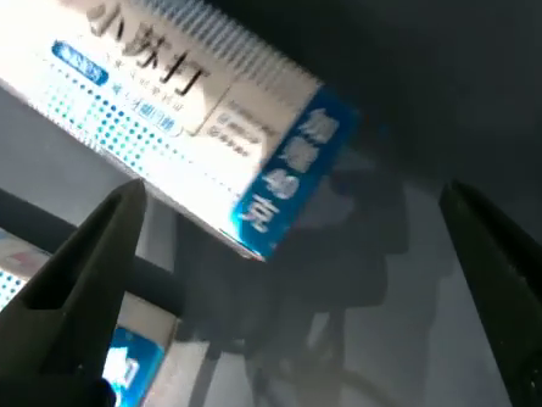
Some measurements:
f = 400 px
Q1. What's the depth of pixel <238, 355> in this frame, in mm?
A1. approximately 161 mm

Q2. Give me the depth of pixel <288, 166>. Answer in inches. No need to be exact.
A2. approximately 5 in

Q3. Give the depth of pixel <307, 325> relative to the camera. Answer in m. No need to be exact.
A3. approximately 0.17 m

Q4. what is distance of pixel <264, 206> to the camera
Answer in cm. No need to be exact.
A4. approximately 12 cm

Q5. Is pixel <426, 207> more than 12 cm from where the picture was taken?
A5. yes

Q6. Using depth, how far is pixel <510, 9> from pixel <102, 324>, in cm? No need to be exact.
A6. approximately 23 cm

